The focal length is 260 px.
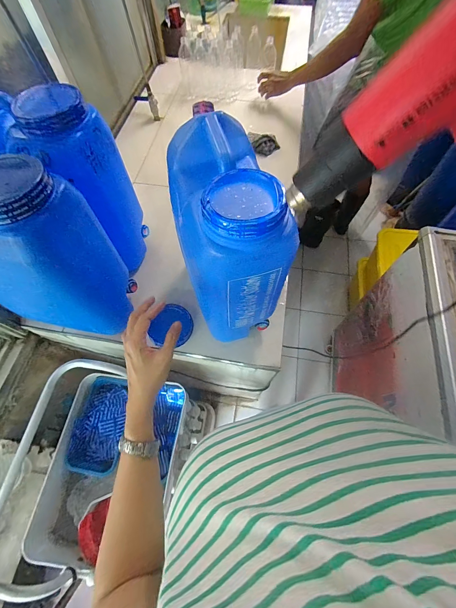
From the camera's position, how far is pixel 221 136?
1.338ft

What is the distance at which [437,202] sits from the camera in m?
1.608

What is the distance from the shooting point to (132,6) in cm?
119.2

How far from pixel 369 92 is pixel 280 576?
0.374 metres

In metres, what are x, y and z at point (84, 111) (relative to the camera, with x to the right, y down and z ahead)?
(-0.262, -0.351, 0.475)

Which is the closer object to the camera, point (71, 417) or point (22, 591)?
point (22, 591)

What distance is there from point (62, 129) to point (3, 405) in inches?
28.36

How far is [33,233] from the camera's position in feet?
1.297

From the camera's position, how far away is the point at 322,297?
193.0 centimetres

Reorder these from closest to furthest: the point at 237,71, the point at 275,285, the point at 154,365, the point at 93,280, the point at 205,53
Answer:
the point at 154,365, the point at 275,285, the point at 93,280, the point at 205,53, the point at 237,71

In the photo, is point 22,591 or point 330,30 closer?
point 22,591

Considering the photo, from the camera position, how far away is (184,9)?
5.662ft

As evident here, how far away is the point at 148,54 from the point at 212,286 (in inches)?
63.21

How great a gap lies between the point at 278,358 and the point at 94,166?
601 millimetres

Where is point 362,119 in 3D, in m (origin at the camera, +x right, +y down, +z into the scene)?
(0.118, -0.162, 0.229)

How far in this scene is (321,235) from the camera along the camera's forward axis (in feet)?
6.443

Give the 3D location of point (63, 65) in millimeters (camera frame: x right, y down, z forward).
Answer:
(-522, -754, 823)

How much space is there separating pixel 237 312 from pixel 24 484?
2.297 feet

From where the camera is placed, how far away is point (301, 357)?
1531 mm

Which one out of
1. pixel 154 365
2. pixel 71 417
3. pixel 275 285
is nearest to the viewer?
pixel 154 365

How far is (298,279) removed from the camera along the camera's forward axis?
1.767 m

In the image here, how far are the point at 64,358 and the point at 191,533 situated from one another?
867 mm

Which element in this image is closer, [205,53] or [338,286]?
[205,53]
